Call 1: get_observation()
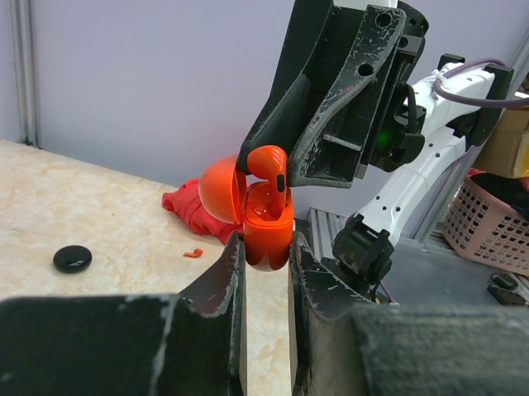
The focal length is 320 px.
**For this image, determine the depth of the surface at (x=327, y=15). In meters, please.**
0.177

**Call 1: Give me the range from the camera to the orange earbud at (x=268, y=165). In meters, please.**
0.125

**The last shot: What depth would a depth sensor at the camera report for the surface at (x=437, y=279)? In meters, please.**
0.706

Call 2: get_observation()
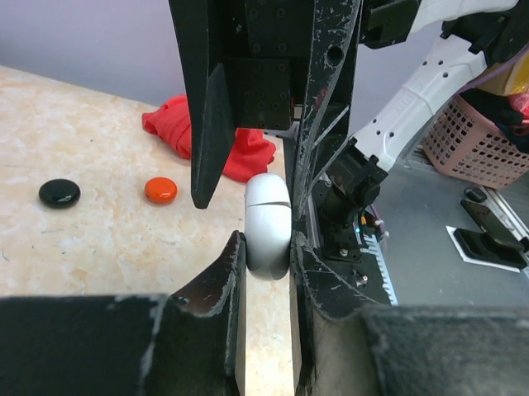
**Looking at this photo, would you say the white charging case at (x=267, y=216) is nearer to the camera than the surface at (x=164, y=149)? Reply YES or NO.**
YES.

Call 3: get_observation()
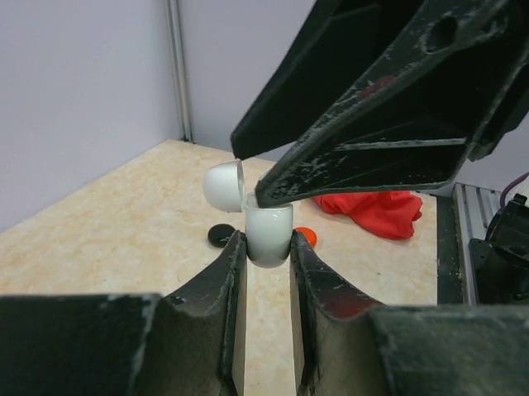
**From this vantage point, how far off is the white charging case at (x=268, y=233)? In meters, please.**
0.130

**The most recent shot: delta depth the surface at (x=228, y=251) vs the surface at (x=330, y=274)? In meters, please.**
0.021

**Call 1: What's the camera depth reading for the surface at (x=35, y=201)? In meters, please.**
0.578

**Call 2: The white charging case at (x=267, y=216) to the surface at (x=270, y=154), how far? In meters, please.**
0.460

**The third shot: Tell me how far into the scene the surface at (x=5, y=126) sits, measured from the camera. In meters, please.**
0.528

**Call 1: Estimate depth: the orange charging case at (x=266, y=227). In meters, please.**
0.121

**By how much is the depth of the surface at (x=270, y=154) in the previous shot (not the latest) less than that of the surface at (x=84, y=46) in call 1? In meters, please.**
0.125

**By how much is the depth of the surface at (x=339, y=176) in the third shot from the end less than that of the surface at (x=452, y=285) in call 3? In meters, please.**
0.304

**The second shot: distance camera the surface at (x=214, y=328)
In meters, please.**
0.061

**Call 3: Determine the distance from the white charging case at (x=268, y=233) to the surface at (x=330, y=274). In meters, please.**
0.038

